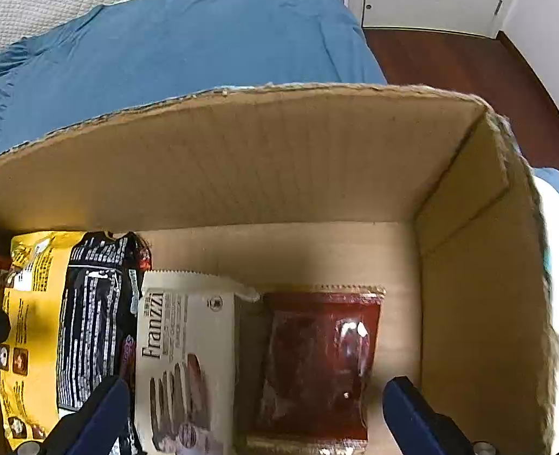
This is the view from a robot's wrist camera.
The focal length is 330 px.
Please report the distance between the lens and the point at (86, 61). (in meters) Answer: 0.811 meters
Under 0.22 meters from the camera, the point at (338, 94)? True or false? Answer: true
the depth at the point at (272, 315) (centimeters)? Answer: 17.0 centimeters
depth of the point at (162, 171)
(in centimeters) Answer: 14.1 centimeters
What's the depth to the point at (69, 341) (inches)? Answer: 6.1 inches
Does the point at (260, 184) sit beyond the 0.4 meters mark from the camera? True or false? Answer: false
